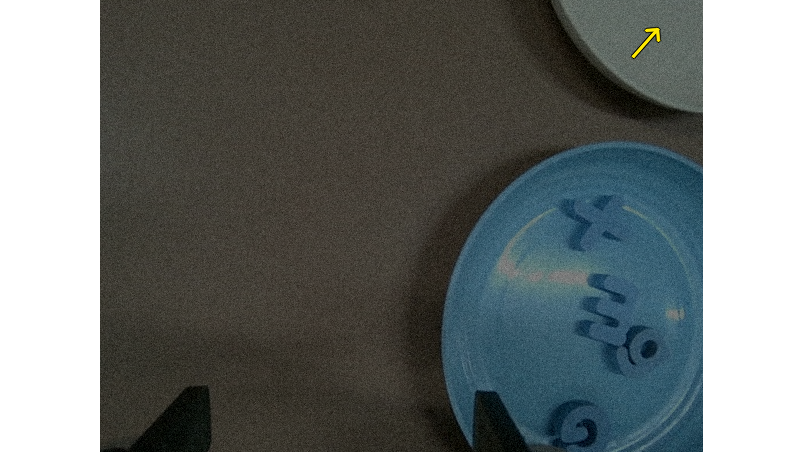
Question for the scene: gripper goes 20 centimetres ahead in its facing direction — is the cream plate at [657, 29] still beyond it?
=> Nope.
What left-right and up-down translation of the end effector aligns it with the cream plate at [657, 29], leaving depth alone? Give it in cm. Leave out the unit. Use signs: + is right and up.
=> [+17.7, +17.7]
